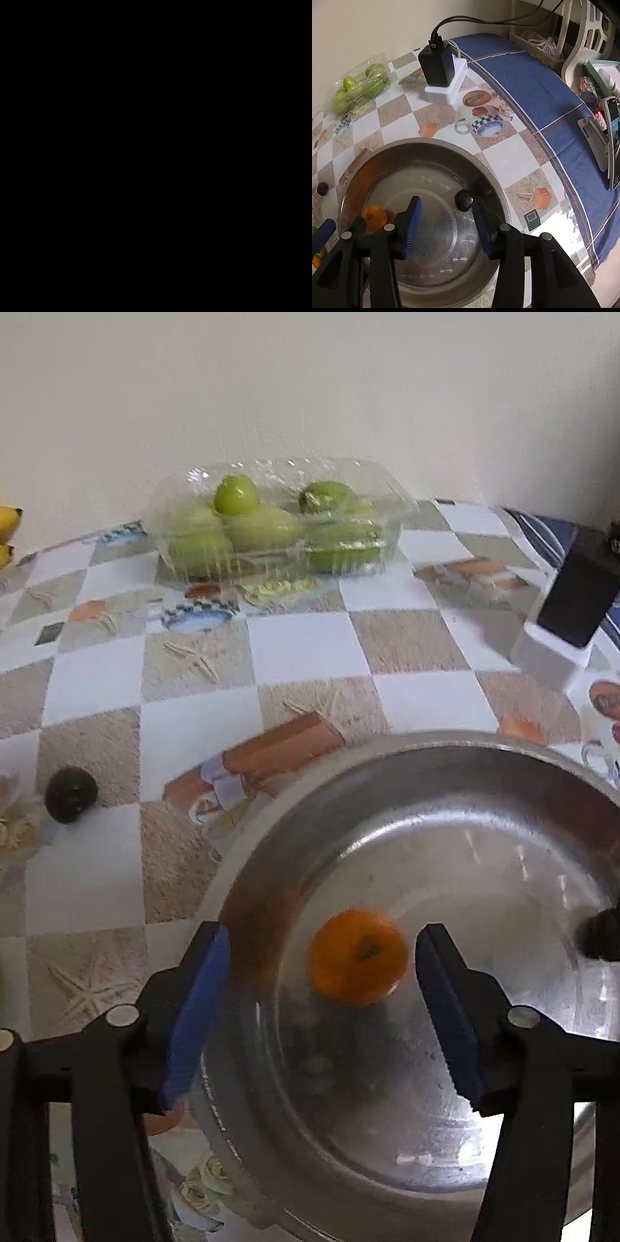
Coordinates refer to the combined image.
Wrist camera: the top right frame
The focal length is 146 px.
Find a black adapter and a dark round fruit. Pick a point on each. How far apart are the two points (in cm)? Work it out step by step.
Black adapter: at (437, 66), depth ≈ 17.4 cm
Dark round fruit: at (464, 200), depth ≈ 16.3 cm
Difference in the image plane ≈ 18.4 cm
Depth difference = 17.4 - 16.3 = 1.1 cm
Straight-line distance = sqrt(difference in the image plane^2 + depth difference^2) = sqrt(18.4^2 + 1.1^2) = 18.4 cm
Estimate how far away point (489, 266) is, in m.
0.13
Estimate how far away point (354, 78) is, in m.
0.29
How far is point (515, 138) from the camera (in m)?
0.20
